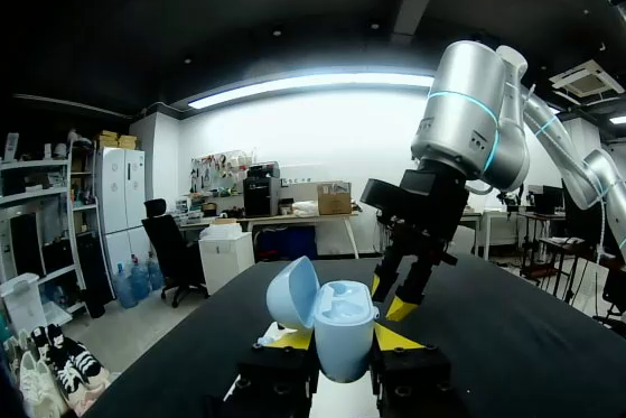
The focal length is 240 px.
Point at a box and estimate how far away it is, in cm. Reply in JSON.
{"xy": [335, 194], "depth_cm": 246.9}
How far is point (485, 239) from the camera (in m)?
2.637
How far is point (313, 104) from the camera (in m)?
2.894
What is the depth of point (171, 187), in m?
2.909
